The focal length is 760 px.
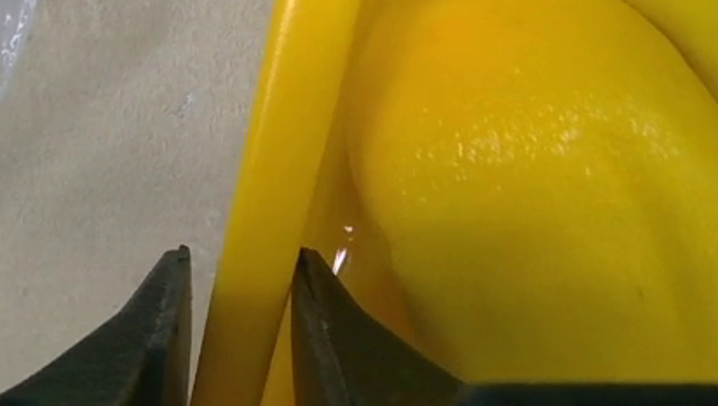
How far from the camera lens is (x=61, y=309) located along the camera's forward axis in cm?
19.6

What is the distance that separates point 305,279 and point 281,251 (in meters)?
0.014

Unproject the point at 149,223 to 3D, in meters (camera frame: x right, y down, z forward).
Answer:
(-0.053, 0.005, 0.185)

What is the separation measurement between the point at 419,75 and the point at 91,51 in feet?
0.292

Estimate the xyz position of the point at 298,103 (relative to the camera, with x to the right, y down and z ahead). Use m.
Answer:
(-0.009, -0.014, 0.106)

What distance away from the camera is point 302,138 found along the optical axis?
0.355ft

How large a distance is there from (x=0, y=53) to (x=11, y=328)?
7.7cm

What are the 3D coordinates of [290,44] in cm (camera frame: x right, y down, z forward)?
(-1.0, -2.2, 10.3)

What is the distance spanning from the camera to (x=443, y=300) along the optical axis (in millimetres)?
124

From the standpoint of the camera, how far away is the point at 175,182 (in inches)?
7.10

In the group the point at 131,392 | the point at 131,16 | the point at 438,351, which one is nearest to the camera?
the point at 131,392

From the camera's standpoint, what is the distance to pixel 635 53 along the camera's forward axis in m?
0.118

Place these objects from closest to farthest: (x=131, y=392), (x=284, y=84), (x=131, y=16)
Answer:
(x=131, y=392) < (x=284, y=84) < (x=131, y=16)

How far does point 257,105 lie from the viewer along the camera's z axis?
107mm

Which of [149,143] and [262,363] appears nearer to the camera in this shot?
[262,363]

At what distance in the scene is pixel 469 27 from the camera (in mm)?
119

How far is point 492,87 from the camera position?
4.54 inches

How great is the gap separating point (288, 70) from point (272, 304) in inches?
1.44

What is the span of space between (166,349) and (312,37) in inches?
1.84

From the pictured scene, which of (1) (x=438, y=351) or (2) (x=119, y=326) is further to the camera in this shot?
(1) (x=438, y=351)

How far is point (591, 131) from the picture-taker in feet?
0.372

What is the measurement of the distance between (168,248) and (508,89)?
10.4 cm

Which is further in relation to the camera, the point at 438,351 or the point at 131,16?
the point at 131,16
